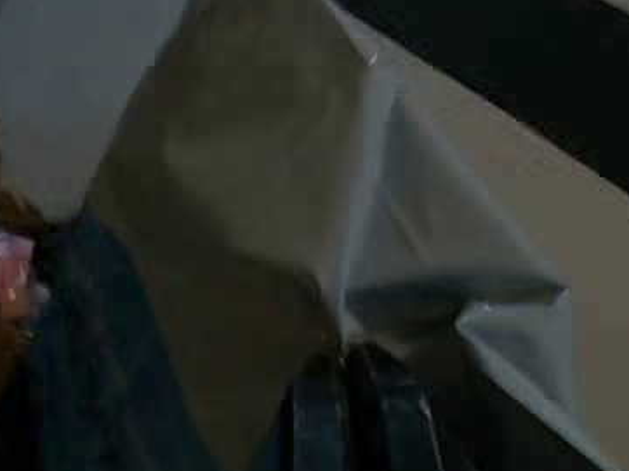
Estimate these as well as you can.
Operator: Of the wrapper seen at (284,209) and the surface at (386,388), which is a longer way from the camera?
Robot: wrapper seen at (284,209)
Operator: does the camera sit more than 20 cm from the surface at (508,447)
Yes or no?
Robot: no
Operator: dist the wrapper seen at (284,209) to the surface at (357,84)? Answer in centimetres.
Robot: 2.5
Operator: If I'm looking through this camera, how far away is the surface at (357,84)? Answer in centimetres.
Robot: 12.2
